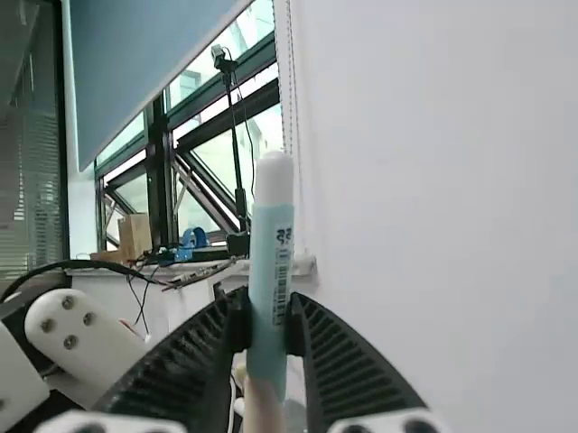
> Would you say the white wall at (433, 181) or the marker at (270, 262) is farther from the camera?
the white wall
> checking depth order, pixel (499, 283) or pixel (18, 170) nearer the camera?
pixel (499, 283)
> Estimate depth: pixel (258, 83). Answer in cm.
108.1 cm
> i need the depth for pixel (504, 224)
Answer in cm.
47.8 cm
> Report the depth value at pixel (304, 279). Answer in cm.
73.1 cm
